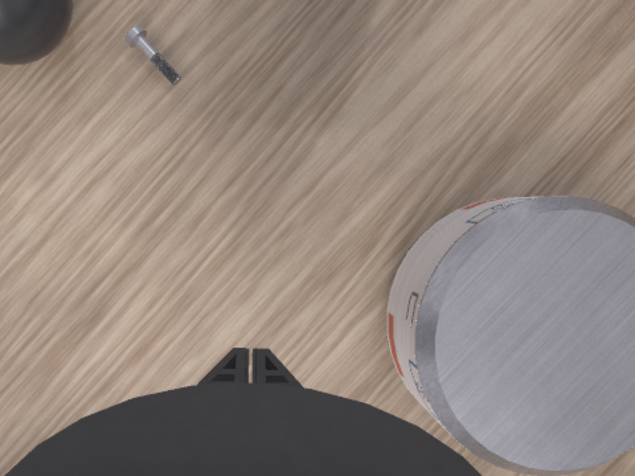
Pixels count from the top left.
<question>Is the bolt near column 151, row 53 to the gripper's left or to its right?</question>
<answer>Left.</answer>
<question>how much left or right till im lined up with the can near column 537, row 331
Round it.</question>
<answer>Right by 3 in.</answer>
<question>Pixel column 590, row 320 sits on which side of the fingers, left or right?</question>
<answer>Right.</answer>
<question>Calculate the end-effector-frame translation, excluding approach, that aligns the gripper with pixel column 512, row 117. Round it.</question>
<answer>Right by 4 in; up by 3 in.</answer>
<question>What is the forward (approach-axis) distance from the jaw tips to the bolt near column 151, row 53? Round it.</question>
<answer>2 in.</answer>
